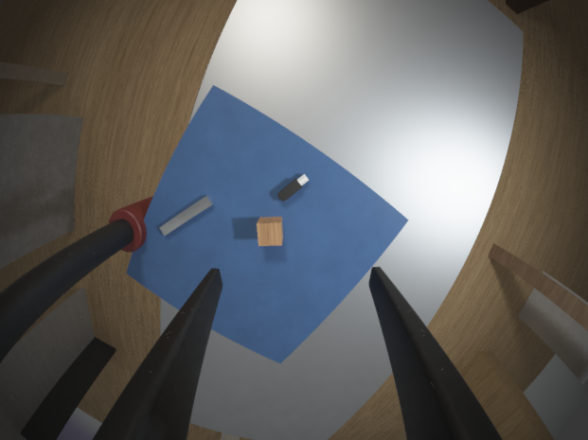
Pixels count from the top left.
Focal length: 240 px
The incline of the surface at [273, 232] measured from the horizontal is 0 deg.
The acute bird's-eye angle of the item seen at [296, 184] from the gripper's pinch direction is 38 deg.
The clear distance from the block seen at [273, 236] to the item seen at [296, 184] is 1.1 inches.
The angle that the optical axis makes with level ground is 75 deg.
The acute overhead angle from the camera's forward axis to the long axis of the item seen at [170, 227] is 61 deg.
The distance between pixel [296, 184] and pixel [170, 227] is 9.4 inches.
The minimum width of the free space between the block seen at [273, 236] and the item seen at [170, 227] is 3.3 inches.
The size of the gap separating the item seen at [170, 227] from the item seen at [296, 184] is 4.4 inches.
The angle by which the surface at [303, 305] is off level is 0 deg.
